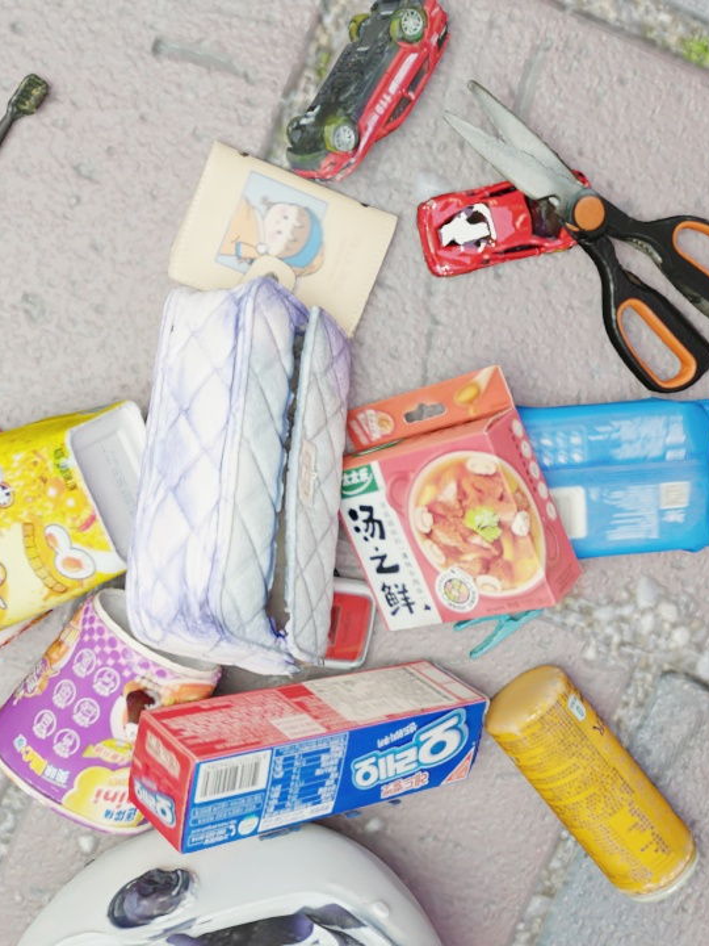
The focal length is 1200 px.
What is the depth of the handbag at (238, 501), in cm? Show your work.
Edges: (256, 279), (223, 666)
True span ≈ 20.2 cm
Apparent span = √((256 - 223)² + (666 - 279)²) = 388 px
Distance = focal length · true span / apparent span = 1200 · 20.2 / 388 = 62.5 cm
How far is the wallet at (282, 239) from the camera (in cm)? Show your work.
Edges: (186, 210), (374, 285)
True span ≈ 11.6 cm
Apparent span = √((374 - 186)² + (285 - 210)²) = 202 px
Distance = focal length · true span / apparent span = 1200 · 11.6 / 202 = 68.9 cm
